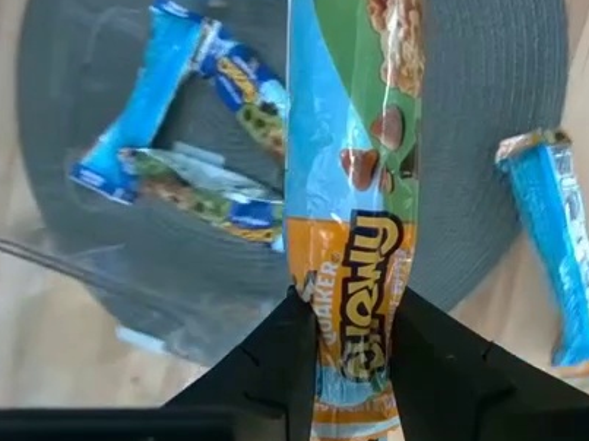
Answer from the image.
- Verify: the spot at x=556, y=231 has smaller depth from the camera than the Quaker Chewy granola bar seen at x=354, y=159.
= no
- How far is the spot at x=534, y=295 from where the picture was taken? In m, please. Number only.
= 0.26
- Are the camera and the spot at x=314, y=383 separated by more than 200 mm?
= no
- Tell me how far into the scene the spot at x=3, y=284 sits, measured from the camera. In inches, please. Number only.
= 15
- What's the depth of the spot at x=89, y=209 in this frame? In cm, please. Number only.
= 35
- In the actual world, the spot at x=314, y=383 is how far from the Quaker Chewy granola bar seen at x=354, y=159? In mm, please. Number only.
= 43
